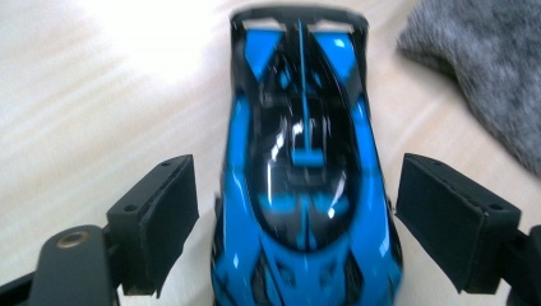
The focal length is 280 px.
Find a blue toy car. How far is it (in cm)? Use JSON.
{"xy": [306, 245], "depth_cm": 9.6}
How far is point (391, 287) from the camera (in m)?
0.093
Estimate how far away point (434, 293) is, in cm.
11.4
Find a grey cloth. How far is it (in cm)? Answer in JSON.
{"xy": [472, 37], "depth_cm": 15.2}
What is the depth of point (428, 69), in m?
0.172
